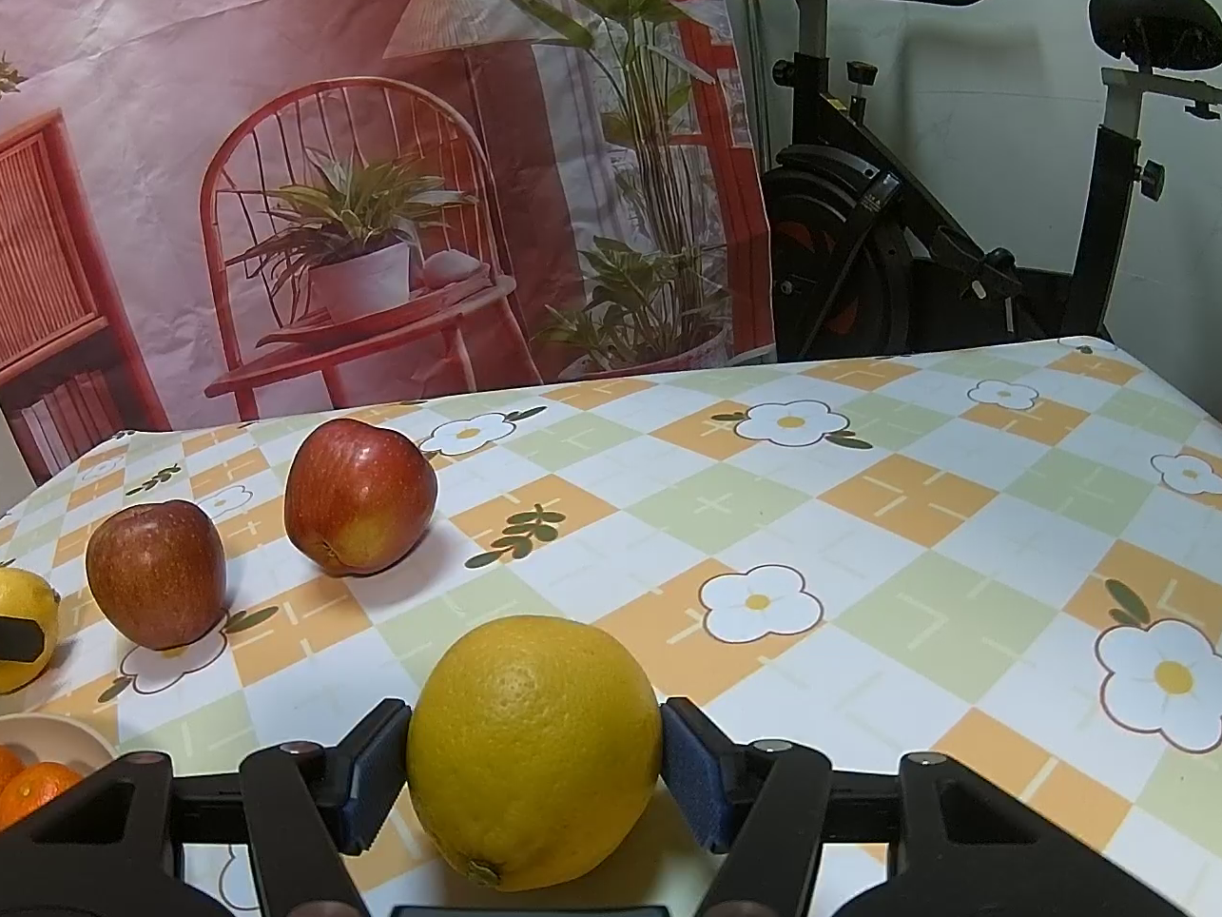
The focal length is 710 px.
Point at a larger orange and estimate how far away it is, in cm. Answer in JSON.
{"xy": [533, 753], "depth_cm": 11.5}
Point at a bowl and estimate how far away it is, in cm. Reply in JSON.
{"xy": [61, 732], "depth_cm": 19.9}
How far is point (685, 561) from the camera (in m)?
0.251
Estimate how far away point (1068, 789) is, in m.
0.129
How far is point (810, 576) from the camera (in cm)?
22.7
